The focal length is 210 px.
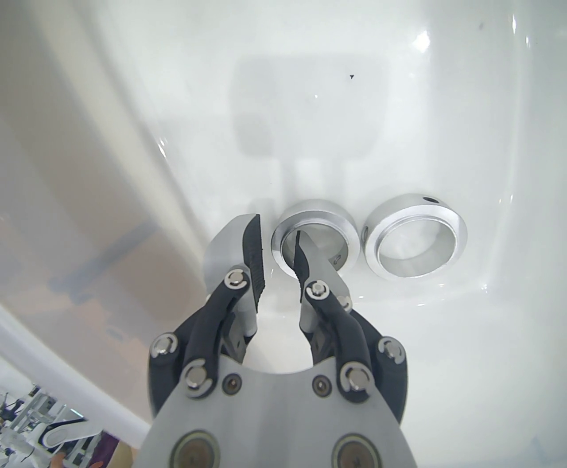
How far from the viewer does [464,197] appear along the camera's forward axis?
0.10 meters

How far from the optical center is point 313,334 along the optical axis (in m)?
0.09

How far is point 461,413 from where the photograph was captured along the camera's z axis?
0.21 metres

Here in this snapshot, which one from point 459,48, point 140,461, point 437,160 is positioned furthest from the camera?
point 437,160

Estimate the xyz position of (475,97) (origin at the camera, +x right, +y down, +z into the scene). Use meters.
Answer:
(0.084, -0.059, 0.081)

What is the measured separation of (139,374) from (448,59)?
188 mm

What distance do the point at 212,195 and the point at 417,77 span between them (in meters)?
0.11

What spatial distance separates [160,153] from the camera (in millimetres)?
115

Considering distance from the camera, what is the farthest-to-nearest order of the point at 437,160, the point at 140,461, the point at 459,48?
the point at 437,160, the point at 459,48, the point at 140,461

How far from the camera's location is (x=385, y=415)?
0.05 meters

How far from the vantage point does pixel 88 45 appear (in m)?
0.09

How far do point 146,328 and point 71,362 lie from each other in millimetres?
43

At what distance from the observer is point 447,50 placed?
0.247ft

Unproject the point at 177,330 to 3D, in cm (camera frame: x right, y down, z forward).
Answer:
(-3.7, 3.5, 7.7)

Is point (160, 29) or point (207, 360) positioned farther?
point (160, 29)

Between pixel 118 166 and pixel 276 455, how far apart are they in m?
0.15

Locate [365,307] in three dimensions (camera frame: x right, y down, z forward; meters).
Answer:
(0.063, 0.050, 0.148)

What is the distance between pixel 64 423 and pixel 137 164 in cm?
395.8

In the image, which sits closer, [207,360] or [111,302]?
[207,360]

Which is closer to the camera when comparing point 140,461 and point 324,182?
point 140,461

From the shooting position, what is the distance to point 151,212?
13.1cm

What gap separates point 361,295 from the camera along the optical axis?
0.14m

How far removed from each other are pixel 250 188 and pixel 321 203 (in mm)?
39
